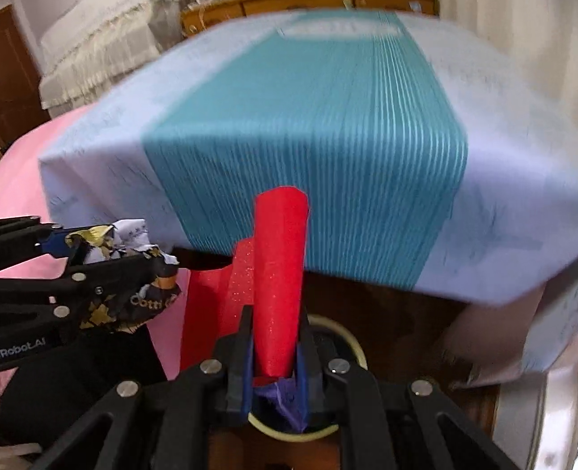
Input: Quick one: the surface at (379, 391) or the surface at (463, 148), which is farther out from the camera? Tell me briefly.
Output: I think the surface at (463, 148).
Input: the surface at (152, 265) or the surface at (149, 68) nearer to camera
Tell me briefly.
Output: The surface at (152, 265) is closest.
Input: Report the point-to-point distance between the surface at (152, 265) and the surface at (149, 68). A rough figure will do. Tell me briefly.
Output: Estimated: 409 millimeters.
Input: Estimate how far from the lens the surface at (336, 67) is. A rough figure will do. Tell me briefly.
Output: Depth: 215 millimeters.
